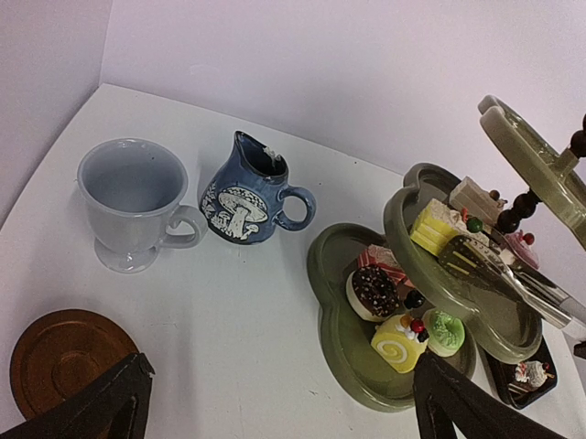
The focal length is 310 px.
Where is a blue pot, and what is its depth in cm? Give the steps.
Pixel: (247, 192)
Edges: (214, 175), (308, 224)
Apparent span = √((308 - 214)² + (224 - 175)²) = 106 px
Actual span ≈ 11.3 cm
Depth = focal length · actual span / apparent span = 310 · 11.3 / 106 = 33.0 cm
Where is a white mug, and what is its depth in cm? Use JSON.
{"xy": [133, 201], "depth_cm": 26.2}
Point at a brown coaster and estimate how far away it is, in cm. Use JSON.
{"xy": [59, 361], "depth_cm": 17.4}
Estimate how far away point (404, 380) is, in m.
0.294
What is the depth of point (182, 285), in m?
0.278
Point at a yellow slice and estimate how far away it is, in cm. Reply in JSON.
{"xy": [435, 227], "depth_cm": 22.8}
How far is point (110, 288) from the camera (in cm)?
24.2
